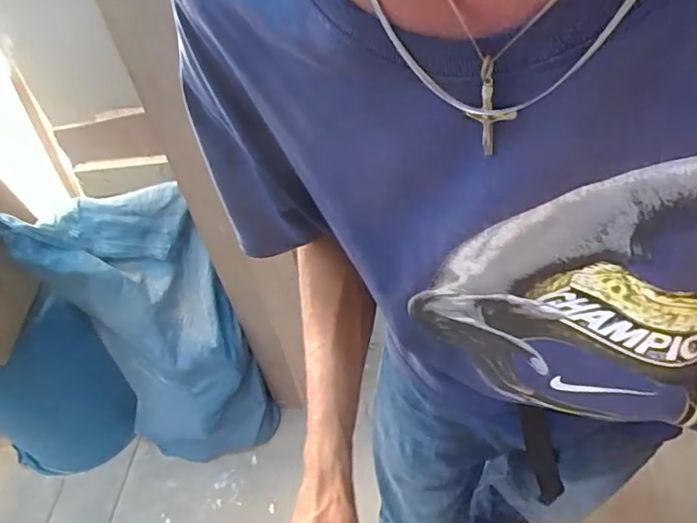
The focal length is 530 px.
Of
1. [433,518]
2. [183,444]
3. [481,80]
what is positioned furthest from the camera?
[183,444]

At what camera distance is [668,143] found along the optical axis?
0.18 meters

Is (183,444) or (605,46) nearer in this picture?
(605,46)

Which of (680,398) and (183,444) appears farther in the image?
(183,444)

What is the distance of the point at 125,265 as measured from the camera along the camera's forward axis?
3.601 ft

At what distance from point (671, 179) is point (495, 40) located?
81 millimetres

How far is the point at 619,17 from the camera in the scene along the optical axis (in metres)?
0.16

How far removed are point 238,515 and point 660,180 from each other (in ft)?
4.41

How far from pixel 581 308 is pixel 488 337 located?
76 millimetres

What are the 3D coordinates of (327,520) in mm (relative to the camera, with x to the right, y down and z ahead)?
(-15, 182, 375)

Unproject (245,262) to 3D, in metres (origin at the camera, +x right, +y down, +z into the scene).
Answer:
(-0.206, 0.003, 1.065)

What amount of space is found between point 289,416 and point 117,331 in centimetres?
52.5

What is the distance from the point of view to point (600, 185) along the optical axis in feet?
0.69

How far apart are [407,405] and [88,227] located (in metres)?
0.76

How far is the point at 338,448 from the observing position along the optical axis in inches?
16.00

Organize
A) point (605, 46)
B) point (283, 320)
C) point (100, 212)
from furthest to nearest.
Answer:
point (283, 320), point (100, 212), point (605, 46)

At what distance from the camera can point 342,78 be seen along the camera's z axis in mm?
227

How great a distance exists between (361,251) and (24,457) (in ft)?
4.58

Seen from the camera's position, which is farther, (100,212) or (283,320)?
(283,320)

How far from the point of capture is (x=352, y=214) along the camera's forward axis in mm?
293

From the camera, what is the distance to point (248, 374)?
50.28 inches

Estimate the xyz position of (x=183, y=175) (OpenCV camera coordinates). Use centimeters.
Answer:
(-28.4, -14.8, 91.8)

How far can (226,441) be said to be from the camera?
4.158 ft
